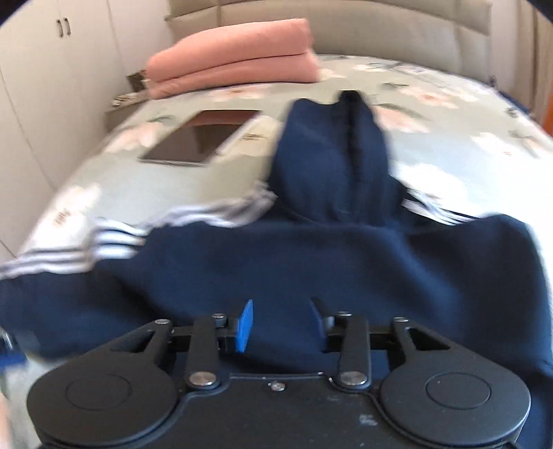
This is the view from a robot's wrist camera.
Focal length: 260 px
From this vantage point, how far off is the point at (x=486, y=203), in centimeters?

31.6 centimetres or so.

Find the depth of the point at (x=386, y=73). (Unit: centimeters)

81.4 centimetres or so.

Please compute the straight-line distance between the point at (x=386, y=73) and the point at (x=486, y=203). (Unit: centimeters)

They're about 80.5 centimetres apart.

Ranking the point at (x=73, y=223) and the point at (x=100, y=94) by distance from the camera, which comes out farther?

The point at (x=100, y=94) is farther.

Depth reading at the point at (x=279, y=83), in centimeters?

Maybe 72.2 centimetres.

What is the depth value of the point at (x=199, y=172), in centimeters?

Approximately 40.2 centimetres.

